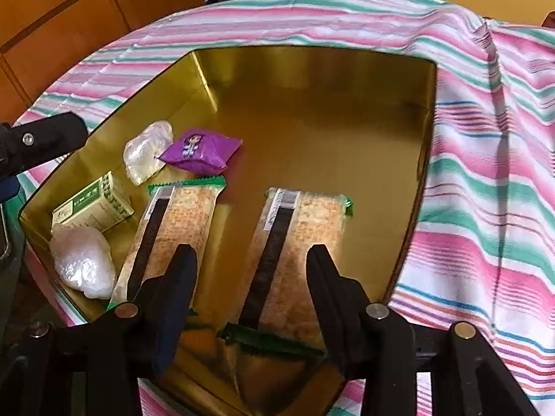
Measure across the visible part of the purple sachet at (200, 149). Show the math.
Physical size ≈ 3.6 cm
Opposite edges: (193, 173), (206, 130)
Size in the image = √((206 - 193)² + (173 - 130)²) = 45 px
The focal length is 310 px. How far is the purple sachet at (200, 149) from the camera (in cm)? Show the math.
Distance from the camera = focal length · physical size / size in the image = 310 · 3.6 / 45 = 24.8 cm
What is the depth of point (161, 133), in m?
0.259
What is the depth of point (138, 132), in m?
0.313
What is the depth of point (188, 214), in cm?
19.8
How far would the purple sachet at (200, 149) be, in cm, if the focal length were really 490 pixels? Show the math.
Distance from the camera = focal length · physical size / size in the image = 490 · 3.6 / 45 = 39.2 cm
